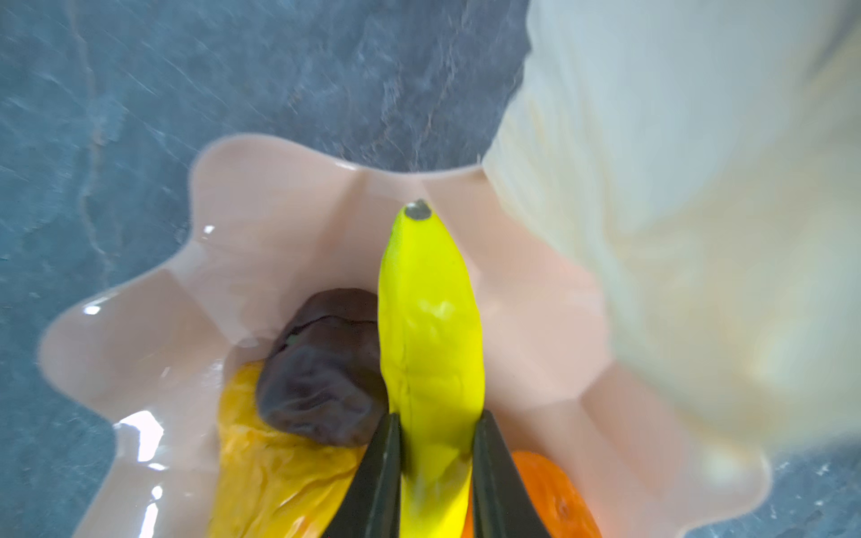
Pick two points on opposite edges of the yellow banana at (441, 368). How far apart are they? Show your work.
Real span ≈ 2.8 cm
Edges: (382, 372), (482, 366)
Span in the image = sqrt((482 - 382)^2 + (372 - 366)^2) = 100 px
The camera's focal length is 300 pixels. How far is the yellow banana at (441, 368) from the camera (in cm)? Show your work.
Depth = focal length * real span / span in the image = 300 * 2.8 / 100 = 8.4 cm
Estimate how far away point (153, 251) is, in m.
0.175
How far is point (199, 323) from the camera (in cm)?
13.5
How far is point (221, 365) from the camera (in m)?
0.145
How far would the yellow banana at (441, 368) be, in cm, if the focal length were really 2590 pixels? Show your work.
Depth = focal length * real span / span in the image = 2590 * 2.8 / 100 = 72.5 cm
